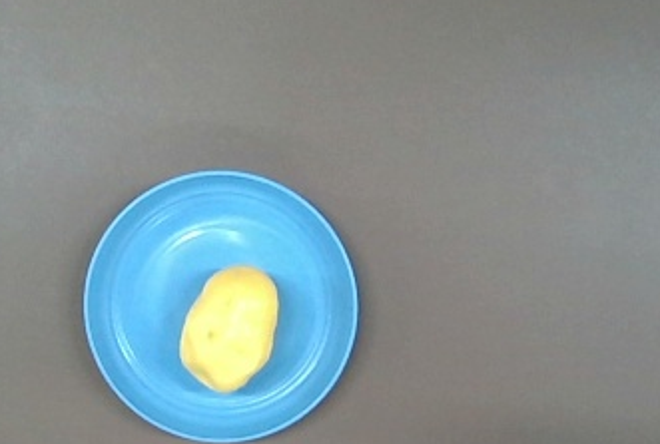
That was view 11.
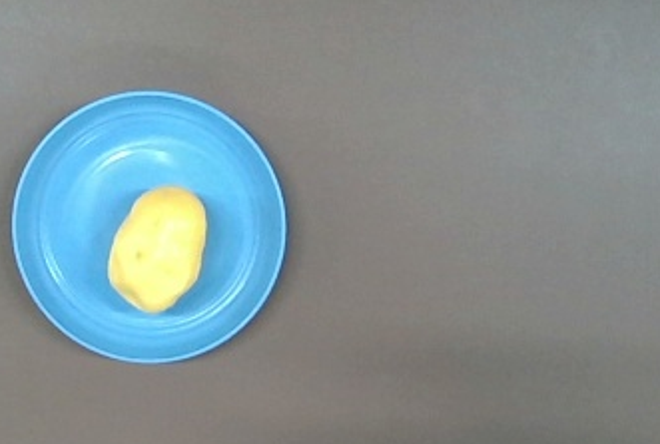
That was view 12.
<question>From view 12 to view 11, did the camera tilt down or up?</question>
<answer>Up.</answer>
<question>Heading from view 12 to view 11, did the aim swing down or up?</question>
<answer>Up.</answer>
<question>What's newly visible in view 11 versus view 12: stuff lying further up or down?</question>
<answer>Up.</answer>
